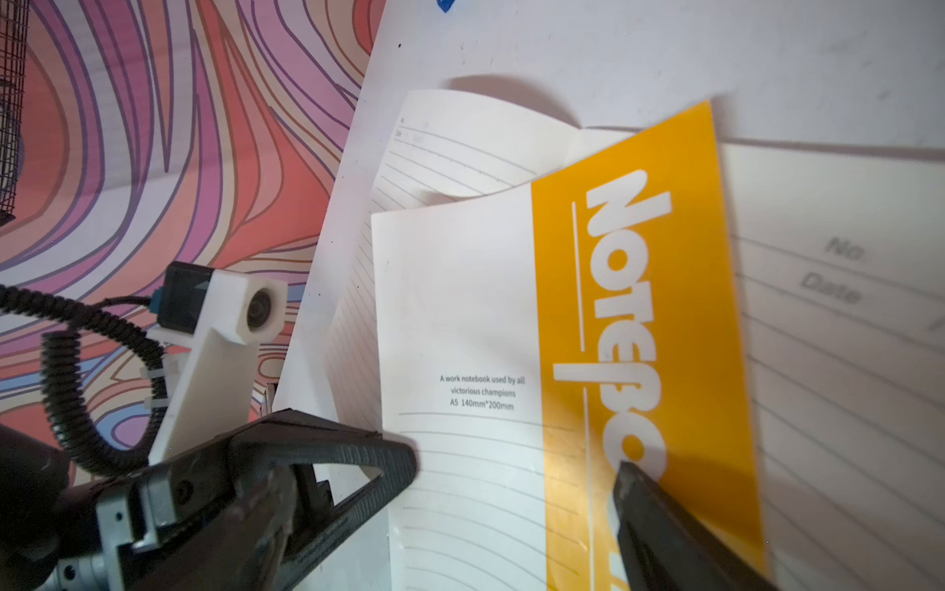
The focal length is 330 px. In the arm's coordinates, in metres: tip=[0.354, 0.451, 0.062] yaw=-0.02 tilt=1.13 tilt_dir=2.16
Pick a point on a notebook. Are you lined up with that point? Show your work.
Notebook: pixel (834, 224)
Where the gripper would land if lowered vertically: (554, 473)
Gap right in the picture ≈ 0.087 m
Gap up in the picture ≈ 0.056 m
Picture right, in the arm's axes = (cos(yaw), sin(yaw)) = (cos(-0.02), sin(-0.02)) = (1.000, -0.020)
Picture up, in the arm's axes = (-sin(yaw), cos(yaw)) = (0.020, 1.000)
Move = gap right * picture right + gap up * picture up = 0.087 * (1.000, -0.020) + 0.056 * (0.020, 1.000) = (0.088, 0.054) m
Goal = tip + move = (0.354, 0.451) + (0.088, 0.054) = (0.442, 0.505) m
Length of the move = sqrt(0.088^2 + 0.054^2) = 0.103 m
Lined up (within 0.02 m)? 0.103 >= 0.02, so no
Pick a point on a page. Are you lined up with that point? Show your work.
Page: pixel (470, 144)
Where the gripper would land if lowered vertically: (554, 473)
Gap right in the picture ≈ -0.020 m
Gap up in the picture ≈ 0.145 m
Picture right, in the arm's axes = (cos(yaw), sin(yaw)) = (cos(-0.02), sin(-0.02)) = (1.000, -0.020)
Picture up, in the arm's axes = (-sin(yaw), cos(yaw)) = (0.020, 1.000)
Move = gap right * picture right + gap up * picture up = -0.020 * (1.000, -0.020) + 0.145 * (0.020, 1.000) = (-0.017, 0.145) m
Goal = tip + move = (0.354, 0.451) + (-0.017, 0.145) = (0.337, 0.596) m
Length of the move = sqrt((-0.017)^2 + 0.145^2) = 0.146 m
Lined up (within 0.02 m)? 0.146 >= 0.02, so no
